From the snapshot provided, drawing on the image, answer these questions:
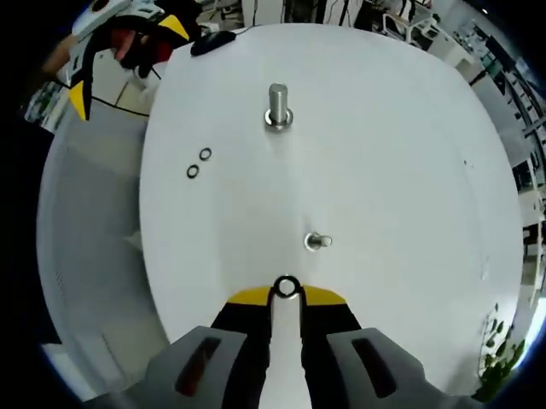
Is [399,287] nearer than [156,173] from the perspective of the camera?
Yes

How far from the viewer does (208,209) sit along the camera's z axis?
19.6cm

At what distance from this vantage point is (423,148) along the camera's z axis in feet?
0.694

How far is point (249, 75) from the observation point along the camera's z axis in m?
0.237

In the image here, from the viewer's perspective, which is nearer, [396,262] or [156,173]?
[396,262]

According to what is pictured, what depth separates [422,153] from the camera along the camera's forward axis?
0.210m

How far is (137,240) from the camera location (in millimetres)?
195

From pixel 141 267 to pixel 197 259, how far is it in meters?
0.104

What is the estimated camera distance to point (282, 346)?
165 millimetres

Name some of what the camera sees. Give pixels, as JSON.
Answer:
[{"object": "washer", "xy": [285, 288]}]

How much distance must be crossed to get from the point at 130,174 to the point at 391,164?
38.1 cm

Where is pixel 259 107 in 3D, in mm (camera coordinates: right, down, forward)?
(-27, -140, 222)

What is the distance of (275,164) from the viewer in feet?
0.672

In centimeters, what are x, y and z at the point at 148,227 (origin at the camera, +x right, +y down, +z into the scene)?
(-17.3, 2.4, 19.3)

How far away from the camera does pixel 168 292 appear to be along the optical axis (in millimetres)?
177

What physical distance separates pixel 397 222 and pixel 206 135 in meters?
0.271

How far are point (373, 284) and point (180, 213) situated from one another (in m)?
0.243
